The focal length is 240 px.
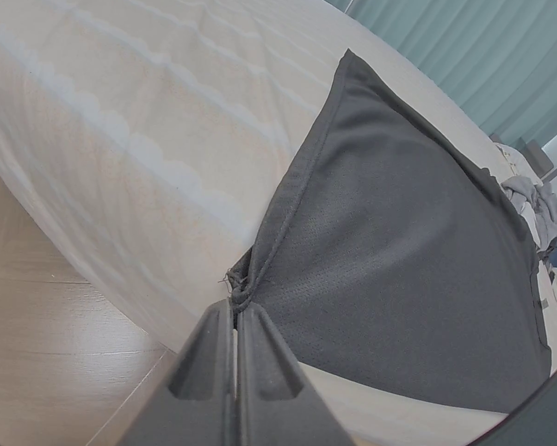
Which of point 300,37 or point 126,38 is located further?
point 300,37

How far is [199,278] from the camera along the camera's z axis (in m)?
0.133

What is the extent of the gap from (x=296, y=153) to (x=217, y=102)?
0.231 feet

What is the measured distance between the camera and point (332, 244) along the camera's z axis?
164mm

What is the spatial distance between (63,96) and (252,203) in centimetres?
14.9

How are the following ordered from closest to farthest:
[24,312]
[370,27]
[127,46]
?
1. [127,46]
2. [24,312]
3. [370,27]

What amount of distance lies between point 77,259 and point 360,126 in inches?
14.32

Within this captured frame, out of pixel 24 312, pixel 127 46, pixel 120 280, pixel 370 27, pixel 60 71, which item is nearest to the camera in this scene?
pixel 60 71

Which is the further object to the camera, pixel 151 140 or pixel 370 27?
pixel 370 27

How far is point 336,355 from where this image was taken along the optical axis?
0.469 ft

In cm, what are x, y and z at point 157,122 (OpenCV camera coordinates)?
(-7.5, -6.2, 12.9)

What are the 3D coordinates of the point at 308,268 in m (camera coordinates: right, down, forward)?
(0.019, 0.028, 0.151)

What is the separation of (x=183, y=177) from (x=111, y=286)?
0.646ft

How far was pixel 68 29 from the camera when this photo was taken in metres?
0.115

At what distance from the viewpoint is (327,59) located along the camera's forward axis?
32.4 centimetres

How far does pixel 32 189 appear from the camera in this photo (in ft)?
0.576

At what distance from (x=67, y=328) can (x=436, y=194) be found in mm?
632

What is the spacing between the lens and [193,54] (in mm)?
173

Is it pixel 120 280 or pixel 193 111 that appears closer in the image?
pixel 193 111

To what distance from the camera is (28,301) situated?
309mm

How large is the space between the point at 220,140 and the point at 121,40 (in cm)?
13.8

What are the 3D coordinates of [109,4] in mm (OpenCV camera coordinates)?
(-176, -234, 151)

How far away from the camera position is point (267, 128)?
171 mm
